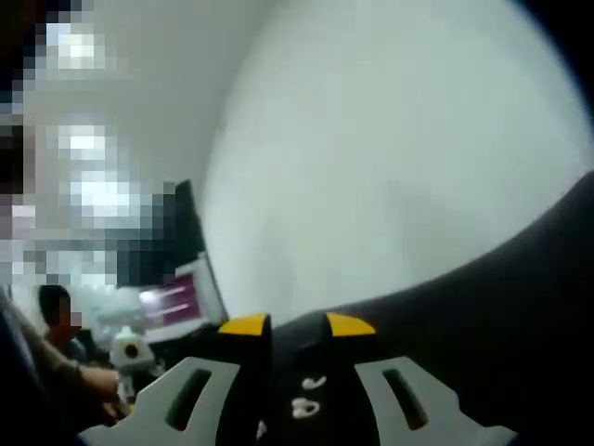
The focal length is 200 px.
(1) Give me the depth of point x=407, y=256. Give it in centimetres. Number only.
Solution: 47.0
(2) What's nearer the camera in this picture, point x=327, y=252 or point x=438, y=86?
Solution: point x=438, y=86
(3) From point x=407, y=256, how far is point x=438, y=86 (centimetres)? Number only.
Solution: 45.7
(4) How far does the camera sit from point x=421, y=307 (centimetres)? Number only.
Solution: 29.0
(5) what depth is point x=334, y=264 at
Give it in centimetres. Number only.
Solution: 69.8
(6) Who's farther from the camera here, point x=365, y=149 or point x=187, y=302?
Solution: point x=187, y=302
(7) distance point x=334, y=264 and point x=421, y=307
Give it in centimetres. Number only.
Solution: 41.9
